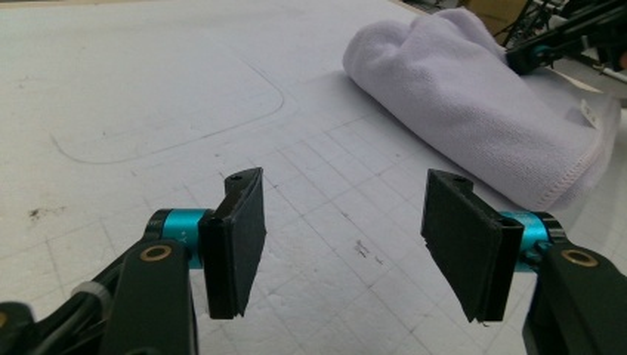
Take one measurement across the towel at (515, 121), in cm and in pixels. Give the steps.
Physical size ≈ 18.3 cm
Endpoints: (361, 29), (602, 173)
Size in pixels = √((602 - 361)² + (173 - 29)²) = 281 px
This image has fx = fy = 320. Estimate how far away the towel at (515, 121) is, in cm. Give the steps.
Depth = focal length · physical size / size in pixels = 320 · 18.3 / 281 = 20.8 cm
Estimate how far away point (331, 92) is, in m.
0.261
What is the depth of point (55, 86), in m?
0.205
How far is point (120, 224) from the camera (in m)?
0.143
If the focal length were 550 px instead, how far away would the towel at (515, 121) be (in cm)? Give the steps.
Depth = focal length · physical size / size in pixels = 550 · 18.3 / 281 = 35.8 cm
